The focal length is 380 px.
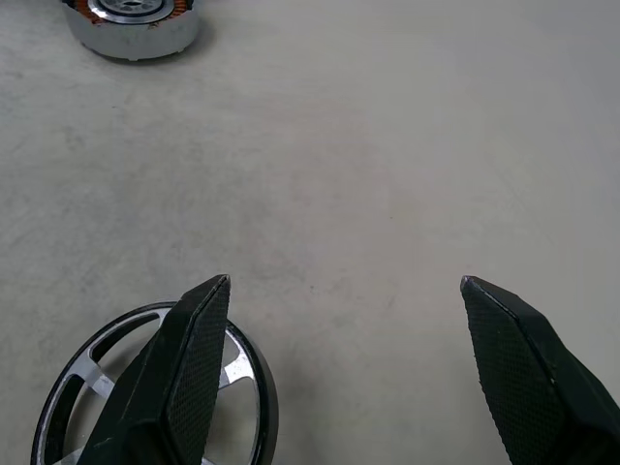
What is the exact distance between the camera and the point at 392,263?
0.608 ft

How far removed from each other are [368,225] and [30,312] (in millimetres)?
155

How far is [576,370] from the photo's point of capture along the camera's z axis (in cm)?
6.8

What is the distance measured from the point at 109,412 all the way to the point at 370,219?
0.157m

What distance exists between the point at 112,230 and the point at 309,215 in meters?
0.096

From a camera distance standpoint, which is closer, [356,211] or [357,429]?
[357,429]

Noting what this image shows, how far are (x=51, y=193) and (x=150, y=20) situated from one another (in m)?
0.123

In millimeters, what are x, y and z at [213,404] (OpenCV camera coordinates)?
(-21, 39, 85)

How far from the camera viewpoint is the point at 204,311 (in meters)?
0.082

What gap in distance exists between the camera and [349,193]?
0.209m

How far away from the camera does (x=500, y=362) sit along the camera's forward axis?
3.27 inches

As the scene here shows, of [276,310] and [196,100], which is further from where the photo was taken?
[196,100]

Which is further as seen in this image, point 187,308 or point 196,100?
point 196,100

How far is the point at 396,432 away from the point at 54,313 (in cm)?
14.1

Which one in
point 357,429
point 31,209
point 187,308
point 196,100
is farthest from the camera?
point 196,100

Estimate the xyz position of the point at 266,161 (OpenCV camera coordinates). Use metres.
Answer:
(-0.022, -0.038, 0.216)

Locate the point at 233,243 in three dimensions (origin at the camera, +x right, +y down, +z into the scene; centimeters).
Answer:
(-3.5, 0.7, 18.4)

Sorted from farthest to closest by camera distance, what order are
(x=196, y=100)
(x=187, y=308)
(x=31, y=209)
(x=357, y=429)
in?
(x=196, y=100) → (x=31, y=209) → (x=357, y=429) → (x=187, y=308)

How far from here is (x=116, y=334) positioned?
13.1cm

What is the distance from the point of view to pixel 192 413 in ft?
0.232

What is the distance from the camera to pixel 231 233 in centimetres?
18.7

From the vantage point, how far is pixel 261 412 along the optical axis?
11.6 centimetres

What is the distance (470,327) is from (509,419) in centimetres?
2.6
